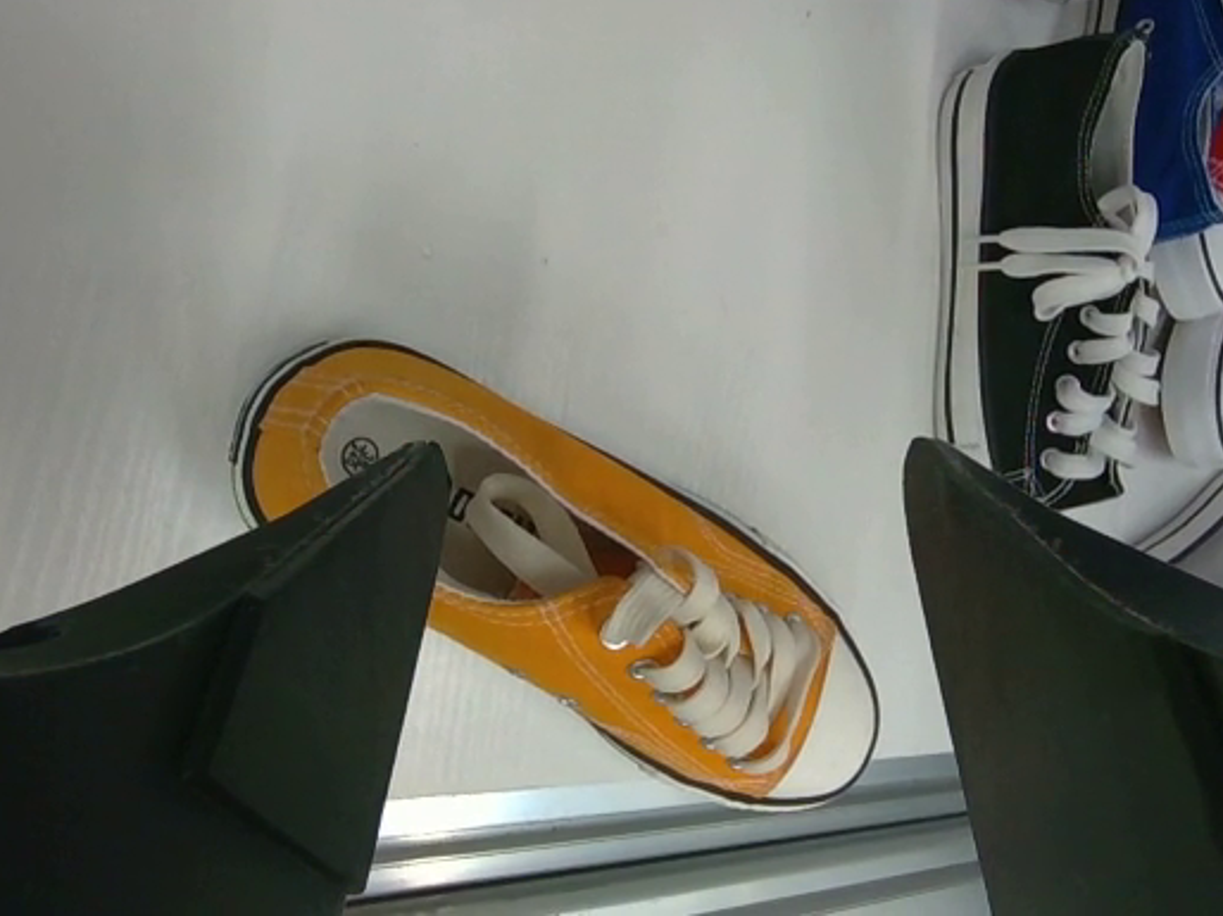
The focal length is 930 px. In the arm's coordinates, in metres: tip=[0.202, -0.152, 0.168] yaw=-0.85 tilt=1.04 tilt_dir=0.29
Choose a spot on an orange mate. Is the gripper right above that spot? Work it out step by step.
Orange mate: at (584, 595)
Spot straight below the gripper: (453, 437)
Offset right in the image: about 0.035 m
Offset up in the image: about -0.042 m
Image right, in the arm's axes = (cos(yaw), sin(yaw)) = (cos(-0.85), sin(-0.85)) = (0.660, -0.751)
Image up, in the arm's axes = (-sin(yaw), cos(yaw)) = (0.751, 0.660)
Move = offset right * image right + offset up * image up = 0.035 * (0.660, -0.751) + (-0.042) * (0.751, 0.660) = (-0.008, -0.054) m
New position = tip + move = (0.202, -0.152) + (-0.008, -0.054) = (0.194, -0.206) m
Length of the move = sqrt((-0.008)^2 + (-0.054)^2) = 0.055 m
Lined up (within 0.02 m)? 0.055 >= 0.02, so no
